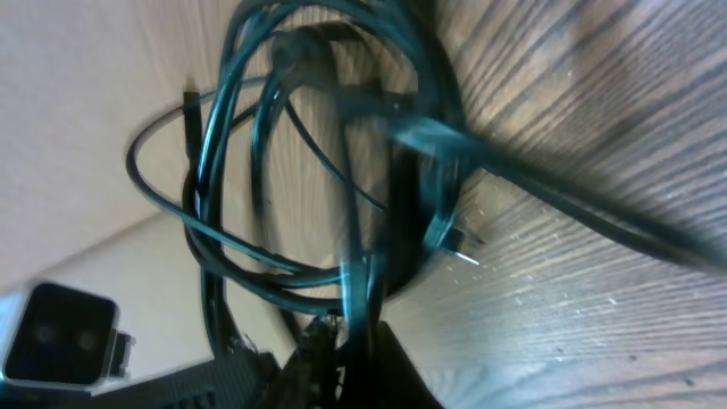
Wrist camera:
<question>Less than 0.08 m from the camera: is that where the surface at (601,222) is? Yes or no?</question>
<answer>no</answer>
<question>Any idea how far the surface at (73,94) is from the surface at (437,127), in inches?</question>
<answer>21.0 in</answer>
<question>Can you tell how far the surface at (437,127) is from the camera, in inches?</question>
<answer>7.0 in</answer>
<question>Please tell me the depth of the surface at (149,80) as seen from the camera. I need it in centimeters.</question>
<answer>54.6 cm</answer>
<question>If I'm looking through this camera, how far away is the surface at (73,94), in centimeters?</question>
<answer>48.7 cm</answer>
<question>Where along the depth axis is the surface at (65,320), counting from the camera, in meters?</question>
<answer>0.162 m</answer>
